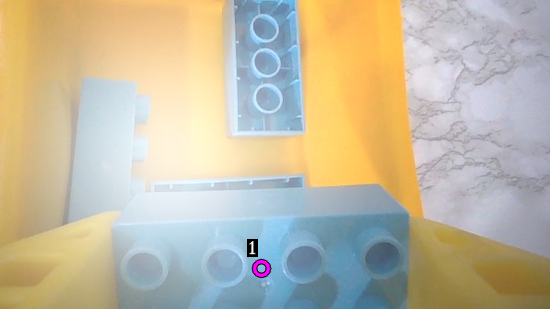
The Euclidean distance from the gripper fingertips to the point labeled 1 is 1.5 cm.
